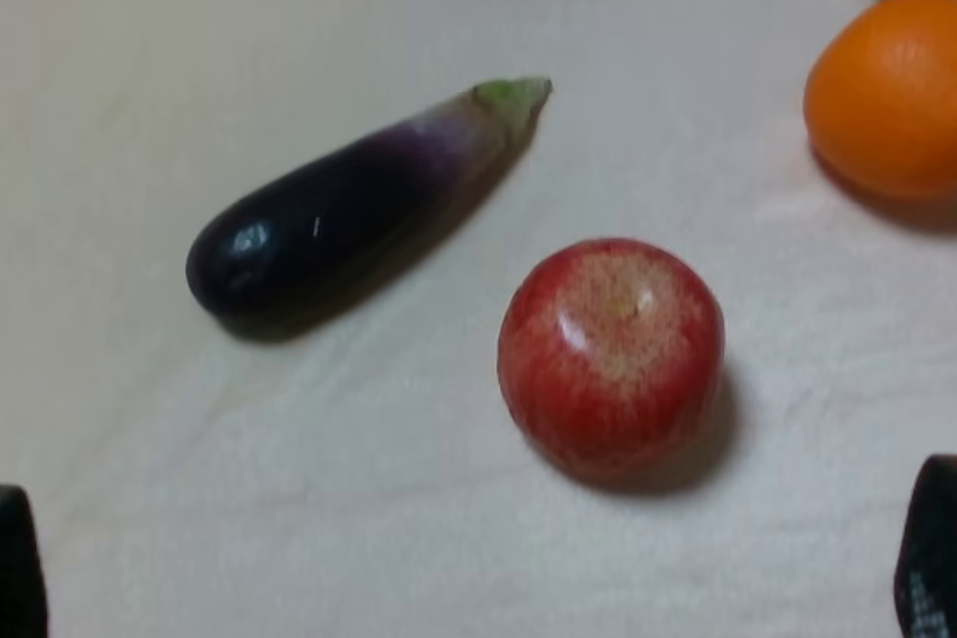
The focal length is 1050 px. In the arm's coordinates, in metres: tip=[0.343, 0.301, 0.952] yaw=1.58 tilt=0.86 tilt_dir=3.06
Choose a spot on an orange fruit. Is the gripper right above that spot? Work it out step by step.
Orange fruit: pixel (891, 86)
Going straight down, the gripper lands: below the image
Error right in the image ≈ 0.183 m
Error up in the image ≈ 0.207 m
Image right, in the arm's axes = (cos(yaw), sin(yaw)) = (cos(1.58), sin(1.58)) = (-0.009, 1.000)
Image up, in the arm's axes = (-sin(yaw), cos(yaw)) = (-1.000, -0.009)
Move = error right × image right + error up × image up = 0.183 × (-0.009, 1.000) + 0.207 × (-1.000, -0.009) = (-0.209, 0.181) m
Goal = tip + move = (0.343, 0.301) + (-0.209, 0.181) = (0.134, 0.482) m
Length of the move = √((-0.209)² + 0.181²) = 0.276 m
Lined up (within 0.02 m)? 0.276 ≥ 0.02, so no
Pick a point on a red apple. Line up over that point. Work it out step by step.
Red apple: pixel (613, 329)
Going straight down, the gripper lands: below the image
Error right in the image ≈ 0.073 m
Error up in the image ≈ 0.106 m
Image right, in the arm's axes = (cos(yaw), sin(yaw)) = (cos(1.58), sin(1.58)) = (-0.009, 1.000)
Image up, in the arm's axes = (-sin(yaw), cos(yaw)) = (-1.000, -0.009)
Move = error right × image right + error up × image up = 0.073 × (-0.009, 1.000) + 0.106 × (-1.000, -0.009) = (-0.107, 0.072) m
Goal = tip + move = (0.343, 0.301) + (-0.107, 0.072) = (0.236, 0.373) m
Length of the move = √((-0.107)² + 0.072²) = 0.129 m
Already lined up (within 0.02 m)? 0.129 ≥ 0.02, so no
